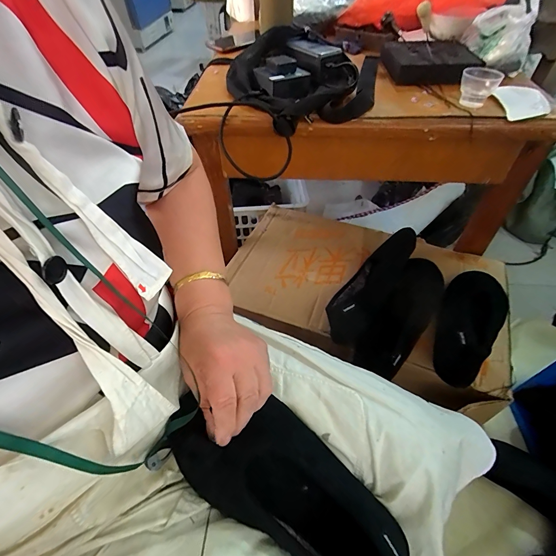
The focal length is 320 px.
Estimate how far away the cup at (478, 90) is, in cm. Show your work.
Opposite edges: (461, 78), (504, 78)
Actual size ≈ 6.5 cm
Size in the image = 504 - 461 = 43 px
Distance = focal length · actual size / size in the image = 320 · 6.5 / 43 = 48.4 cm
